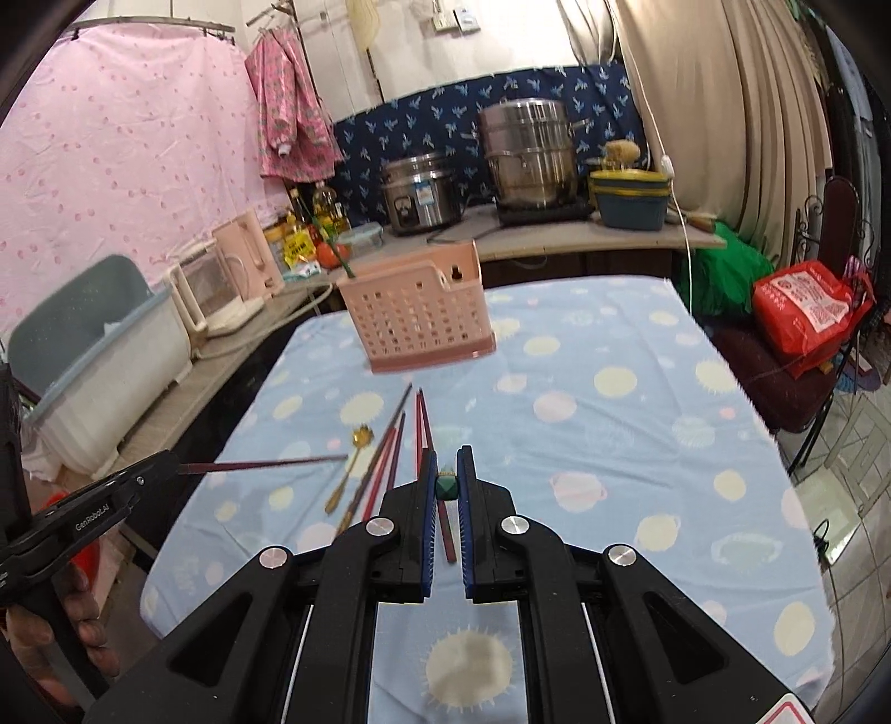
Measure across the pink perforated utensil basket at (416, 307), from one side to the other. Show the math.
Real span ≈ 16.1 cm
Opposite edges: (404, 255), (428, 365)
Apparent span = √((428 − 404)² + (365 − 255)²) = 113 px
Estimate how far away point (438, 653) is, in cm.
18.5
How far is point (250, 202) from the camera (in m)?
1.032
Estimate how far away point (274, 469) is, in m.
0.383
